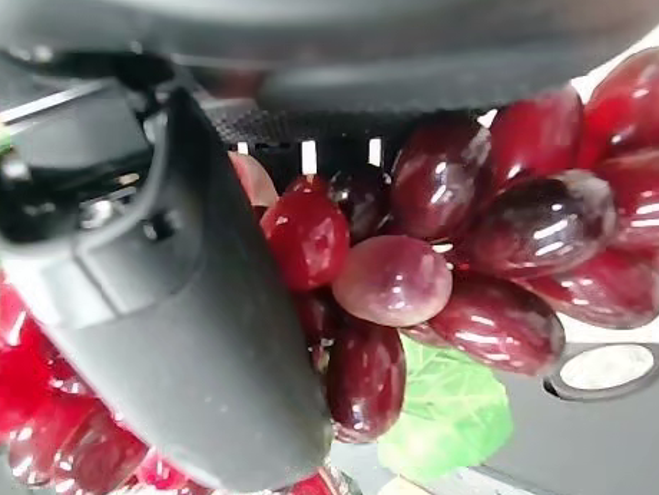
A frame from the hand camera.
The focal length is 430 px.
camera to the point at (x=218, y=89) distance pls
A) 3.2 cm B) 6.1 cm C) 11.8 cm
B

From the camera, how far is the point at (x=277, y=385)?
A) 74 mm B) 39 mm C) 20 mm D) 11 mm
A

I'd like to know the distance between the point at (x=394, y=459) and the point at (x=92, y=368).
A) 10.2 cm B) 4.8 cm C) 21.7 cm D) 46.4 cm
A

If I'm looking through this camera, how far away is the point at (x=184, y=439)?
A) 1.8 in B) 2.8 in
B

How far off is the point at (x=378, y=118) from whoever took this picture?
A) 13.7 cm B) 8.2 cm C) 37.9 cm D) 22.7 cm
B

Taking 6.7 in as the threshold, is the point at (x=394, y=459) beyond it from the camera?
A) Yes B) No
B

